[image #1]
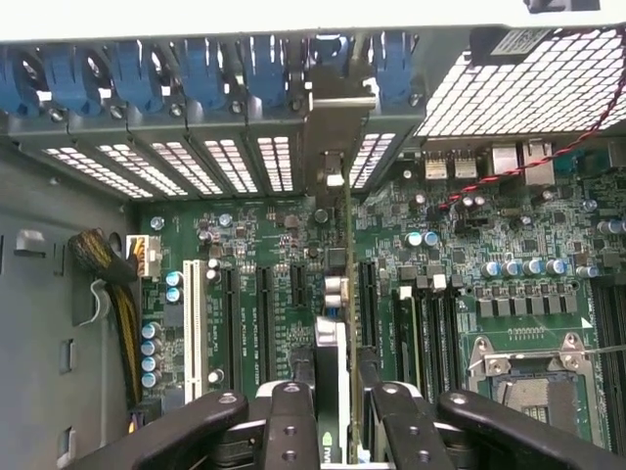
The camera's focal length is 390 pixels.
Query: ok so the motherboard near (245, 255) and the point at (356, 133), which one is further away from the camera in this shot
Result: The motherboard near (245, 255)
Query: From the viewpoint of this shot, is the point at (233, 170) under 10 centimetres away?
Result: No
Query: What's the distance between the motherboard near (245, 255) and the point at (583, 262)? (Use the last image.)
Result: 20.8 centimetres
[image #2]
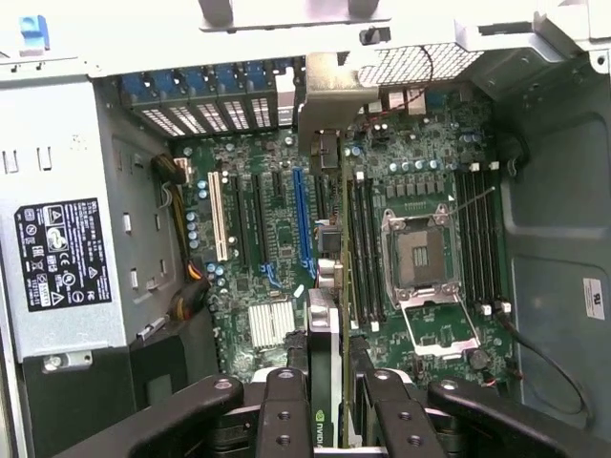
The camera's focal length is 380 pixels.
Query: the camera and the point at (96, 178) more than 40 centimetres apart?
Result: No
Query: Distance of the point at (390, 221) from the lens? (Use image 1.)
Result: 23.8 centimetres
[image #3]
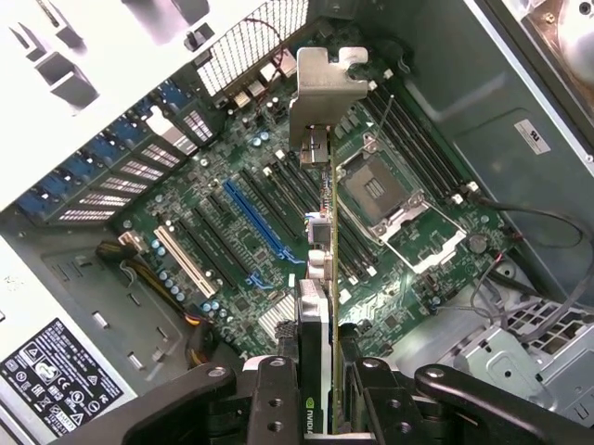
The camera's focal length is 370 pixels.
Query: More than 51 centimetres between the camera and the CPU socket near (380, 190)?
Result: No
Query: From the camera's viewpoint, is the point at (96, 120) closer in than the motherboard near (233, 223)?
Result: Yes
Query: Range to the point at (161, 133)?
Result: 27.3 centimetres
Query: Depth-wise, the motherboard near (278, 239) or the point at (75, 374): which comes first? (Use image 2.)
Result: The point at (75, 374)
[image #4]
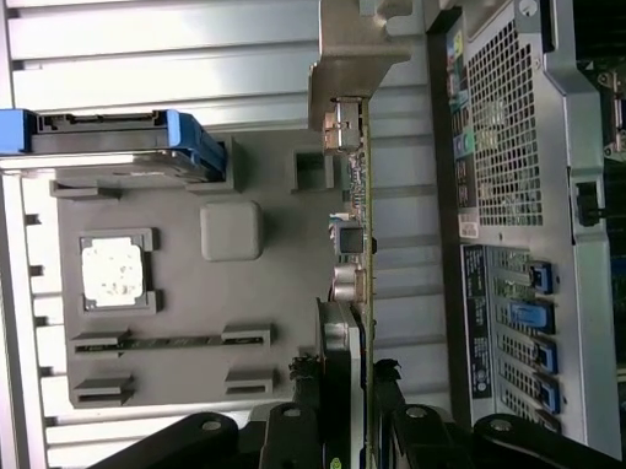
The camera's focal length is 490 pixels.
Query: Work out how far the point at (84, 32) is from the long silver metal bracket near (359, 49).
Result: 33.5 centimetres
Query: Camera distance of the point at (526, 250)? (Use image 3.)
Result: 39.2 centimetres
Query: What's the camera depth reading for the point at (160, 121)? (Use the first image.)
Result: 13.0 centimetres
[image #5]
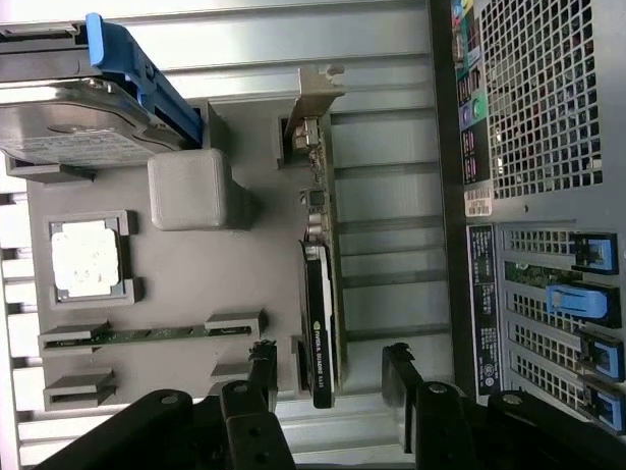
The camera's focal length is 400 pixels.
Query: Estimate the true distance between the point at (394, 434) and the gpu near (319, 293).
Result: 15.4 centimetres
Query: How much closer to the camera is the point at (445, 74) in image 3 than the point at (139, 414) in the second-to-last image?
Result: 6.2 centimetres
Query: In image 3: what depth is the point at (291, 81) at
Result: 36.7 centimetres
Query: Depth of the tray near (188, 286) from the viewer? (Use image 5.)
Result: 28.3 centimetres
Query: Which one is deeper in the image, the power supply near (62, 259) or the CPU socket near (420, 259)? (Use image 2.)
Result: The CPU socket
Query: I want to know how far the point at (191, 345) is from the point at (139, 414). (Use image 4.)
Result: 8.6 centimetres
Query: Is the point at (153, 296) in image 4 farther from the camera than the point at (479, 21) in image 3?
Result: Yes
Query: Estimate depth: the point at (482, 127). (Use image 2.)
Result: 38.4 centimetres
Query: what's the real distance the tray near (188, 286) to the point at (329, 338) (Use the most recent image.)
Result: 12.0 centimetres
